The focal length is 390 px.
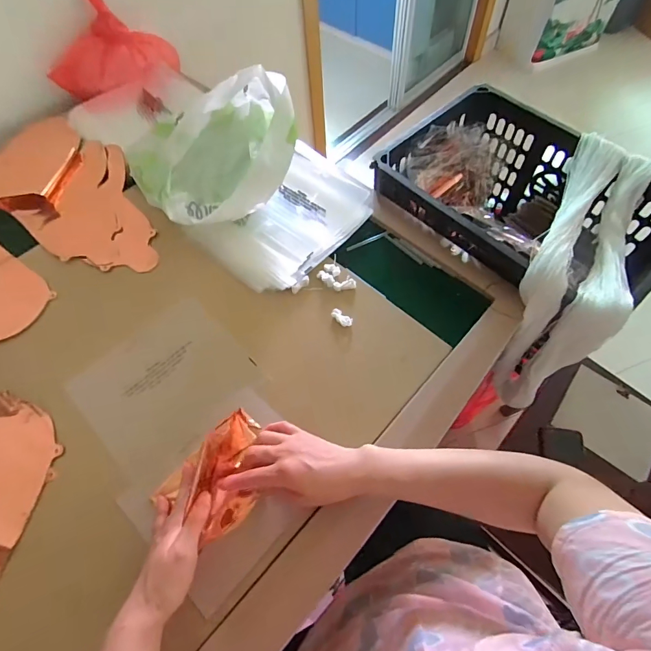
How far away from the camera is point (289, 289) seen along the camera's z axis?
58.0 centimetres

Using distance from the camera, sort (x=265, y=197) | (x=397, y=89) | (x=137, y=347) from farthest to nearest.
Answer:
1. (x=397, y=89)
2. (x=265, y=197)
3. (x=137, y=347)

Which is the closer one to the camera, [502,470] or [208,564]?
[502,470]

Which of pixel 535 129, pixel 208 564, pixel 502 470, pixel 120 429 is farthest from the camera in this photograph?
pixel 535 129

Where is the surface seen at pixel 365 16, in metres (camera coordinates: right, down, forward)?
(0.230, -1.750, 2.190)

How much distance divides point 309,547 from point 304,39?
1381mm

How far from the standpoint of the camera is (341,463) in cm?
41.2

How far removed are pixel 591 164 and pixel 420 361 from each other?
0.444 metres

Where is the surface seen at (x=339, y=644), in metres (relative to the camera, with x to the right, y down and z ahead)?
(0.018, 0.372, 0.467)

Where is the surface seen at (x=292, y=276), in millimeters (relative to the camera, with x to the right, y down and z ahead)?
(-48, -73, 589)

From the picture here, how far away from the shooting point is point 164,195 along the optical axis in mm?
574

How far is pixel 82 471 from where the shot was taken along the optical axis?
19.09 inches

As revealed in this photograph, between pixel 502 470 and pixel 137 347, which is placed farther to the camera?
pixel 137 347

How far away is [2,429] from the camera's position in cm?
50.4

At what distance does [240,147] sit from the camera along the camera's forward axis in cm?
67.1

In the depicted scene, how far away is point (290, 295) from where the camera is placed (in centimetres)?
57.9

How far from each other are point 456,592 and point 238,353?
39.3 cm

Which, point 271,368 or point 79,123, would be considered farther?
point 79,123

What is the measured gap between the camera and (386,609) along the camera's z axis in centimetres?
44.7

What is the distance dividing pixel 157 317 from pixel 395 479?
395mm

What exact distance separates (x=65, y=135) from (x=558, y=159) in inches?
36.92

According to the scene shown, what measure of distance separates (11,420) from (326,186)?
55.1 centimetres

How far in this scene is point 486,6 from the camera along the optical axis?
2096 mm
